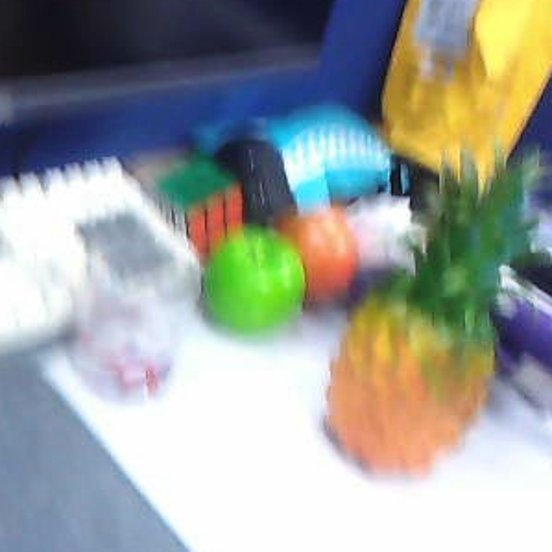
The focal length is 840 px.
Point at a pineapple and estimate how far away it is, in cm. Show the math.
Pixel: (412, 370)
Opposite edges: (382, 469), (473, 166)
Size in pixels = √((473 − 382)² + (469 − 166)²) = 316 px
Real size ≈ 20.4 cm
Distance = focal length × real size / size in pixels = 840 × 20.4 / 316 = 54.2 cm
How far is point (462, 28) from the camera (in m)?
0.878
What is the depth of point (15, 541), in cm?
44.4
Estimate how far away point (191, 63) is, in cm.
59.9
